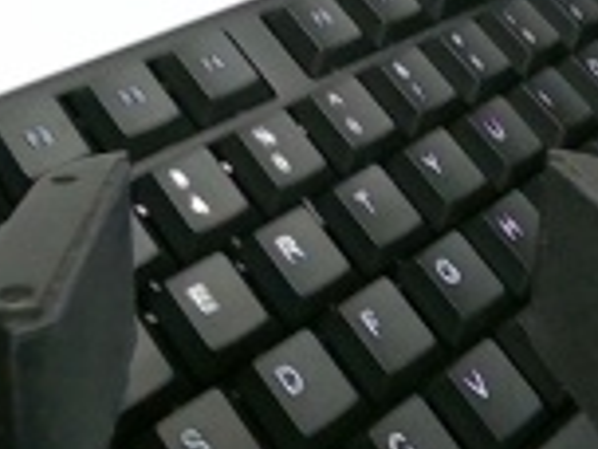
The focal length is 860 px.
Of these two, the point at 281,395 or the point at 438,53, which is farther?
the point at 438,53

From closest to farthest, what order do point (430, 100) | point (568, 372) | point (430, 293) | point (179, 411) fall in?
1. point (568, 372)
2. point (179, 411)
3. point (430, 293)
4. point (430, 100)

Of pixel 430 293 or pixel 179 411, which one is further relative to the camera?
pixel 430 293

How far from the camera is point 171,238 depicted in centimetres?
14.9

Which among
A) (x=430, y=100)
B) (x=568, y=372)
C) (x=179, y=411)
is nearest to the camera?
(x=568, y=372)

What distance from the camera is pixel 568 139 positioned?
0.189 meters

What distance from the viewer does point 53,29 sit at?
18.8cm

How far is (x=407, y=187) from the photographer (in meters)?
0.170

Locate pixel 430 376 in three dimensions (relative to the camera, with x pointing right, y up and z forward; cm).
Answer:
(2.3, -2.6, 15.4)

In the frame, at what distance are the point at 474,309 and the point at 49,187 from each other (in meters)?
0.090

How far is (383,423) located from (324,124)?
0.193ft

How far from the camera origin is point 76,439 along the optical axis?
3.09 inches

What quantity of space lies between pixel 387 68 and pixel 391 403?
70 millimetres

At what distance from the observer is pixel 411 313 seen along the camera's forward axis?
0.153 m

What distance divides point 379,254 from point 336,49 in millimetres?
47

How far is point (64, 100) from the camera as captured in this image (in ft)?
0.513

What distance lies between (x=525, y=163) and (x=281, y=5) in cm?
6.1

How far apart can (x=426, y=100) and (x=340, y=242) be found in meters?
0.039

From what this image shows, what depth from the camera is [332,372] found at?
143 millimetres

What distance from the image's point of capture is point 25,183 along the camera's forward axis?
0.143m

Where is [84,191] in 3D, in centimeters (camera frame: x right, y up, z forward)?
(-2.3, 0.4, 9.0)

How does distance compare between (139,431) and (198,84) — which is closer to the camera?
(139,431)

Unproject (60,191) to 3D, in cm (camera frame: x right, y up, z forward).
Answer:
(-2.5, 0.4, 9.0)
